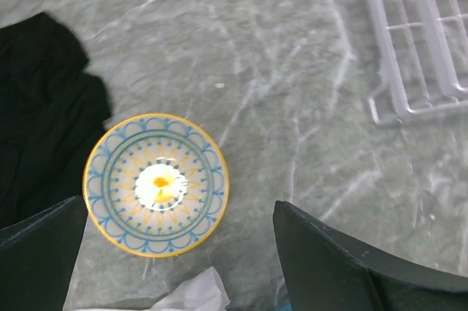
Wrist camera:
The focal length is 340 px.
[request] Is the black patch like dark cloth at pixel (13, 115) closer to the image's left edge than to its right edge?
[reply] yes
[request] If this photo were rotated 180 degrees, would the black patch like dark cloth at pixel (13, 115) end up right of centre?
[reply] yes
